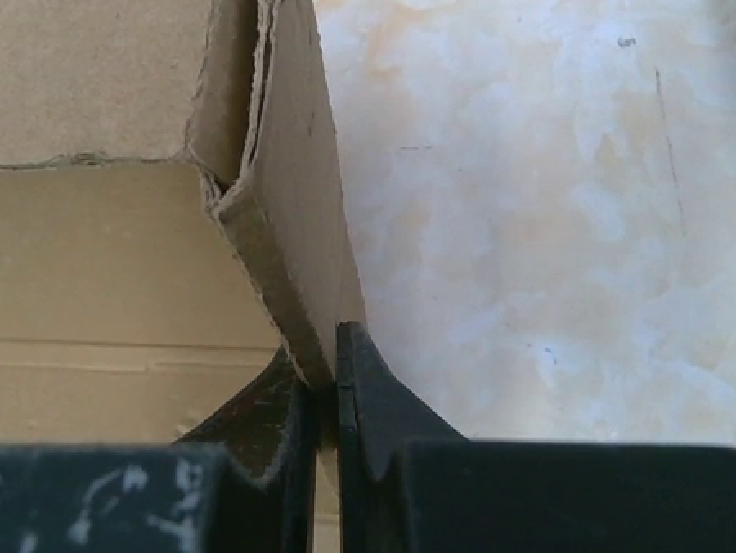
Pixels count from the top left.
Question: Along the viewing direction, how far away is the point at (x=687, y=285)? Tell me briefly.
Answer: 233 mm from the camera.

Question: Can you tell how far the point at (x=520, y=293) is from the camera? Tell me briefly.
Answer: The camera is 239 mm from the point at (x=520, y=293).

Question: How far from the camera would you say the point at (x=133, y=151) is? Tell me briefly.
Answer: The camera is 71 mm from the point at (x=133, y=151).

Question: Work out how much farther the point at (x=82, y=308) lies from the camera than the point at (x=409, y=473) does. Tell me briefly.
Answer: 188 mm, approximately.

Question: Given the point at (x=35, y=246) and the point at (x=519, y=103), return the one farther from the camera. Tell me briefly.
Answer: The more distant is the point at (x=519, y=103).

